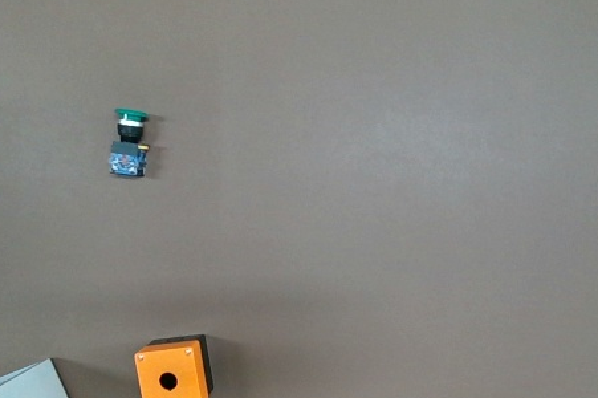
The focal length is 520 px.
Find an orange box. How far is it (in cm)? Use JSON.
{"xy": [175, 372], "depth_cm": 61.0}
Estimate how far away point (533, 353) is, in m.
0.66
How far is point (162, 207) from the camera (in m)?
0.65
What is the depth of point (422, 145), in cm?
62.8
